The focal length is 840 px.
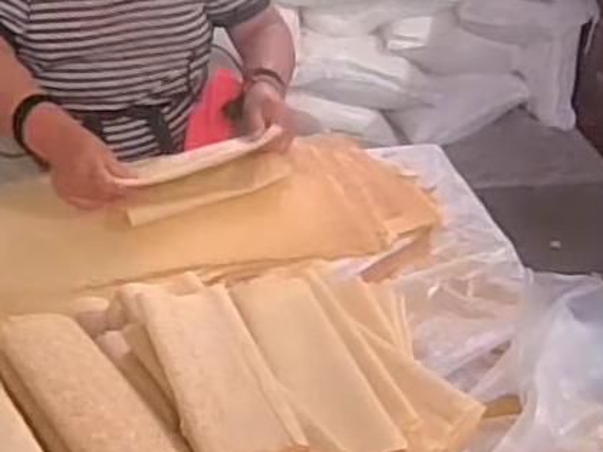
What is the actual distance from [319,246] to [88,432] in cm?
48.7

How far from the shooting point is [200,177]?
124.8cm

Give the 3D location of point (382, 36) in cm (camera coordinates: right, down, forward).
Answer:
(21.9, -50.8, 226.4)

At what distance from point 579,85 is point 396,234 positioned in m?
1.448

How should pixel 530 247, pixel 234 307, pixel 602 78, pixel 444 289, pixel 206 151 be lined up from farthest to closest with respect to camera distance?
pixel 602 78 > pixel 530 247 > pixel 206 151 > pixel 444 289 > pixel 234 307

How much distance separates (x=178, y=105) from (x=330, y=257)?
1.683 feet

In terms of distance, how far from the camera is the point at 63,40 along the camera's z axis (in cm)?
137.9

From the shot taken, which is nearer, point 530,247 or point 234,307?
point 234,307

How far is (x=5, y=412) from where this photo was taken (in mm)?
789

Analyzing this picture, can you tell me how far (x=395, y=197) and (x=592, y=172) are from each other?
1161 millimetres

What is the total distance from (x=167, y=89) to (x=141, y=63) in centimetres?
6.2

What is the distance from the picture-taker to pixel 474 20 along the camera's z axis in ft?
7.399

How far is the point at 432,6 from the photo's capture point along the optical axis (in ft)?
7.241

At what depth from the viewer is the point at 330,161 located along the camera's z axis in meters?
1.345

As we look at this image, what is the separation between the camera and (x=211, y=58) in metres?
1.532

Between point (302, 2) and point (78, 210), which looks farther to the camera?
point (302, 2)

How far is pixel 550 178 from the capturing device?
2.231 metres

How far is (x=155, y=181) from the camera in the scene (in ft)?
3.979

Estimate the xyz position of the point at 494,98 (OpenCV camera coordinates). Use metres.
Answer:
(0.559, -0.369, 2.415)

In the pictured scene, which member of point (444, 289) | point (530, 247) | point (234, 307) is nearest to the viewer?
point (234, 307)

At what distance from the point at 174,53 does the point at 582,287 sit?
0.839 m

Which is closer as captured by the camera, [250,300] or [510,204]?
[250,300]

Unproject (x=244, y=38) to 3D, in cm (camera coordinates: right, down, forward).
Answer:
(-10.1, -33.8, 153.2)
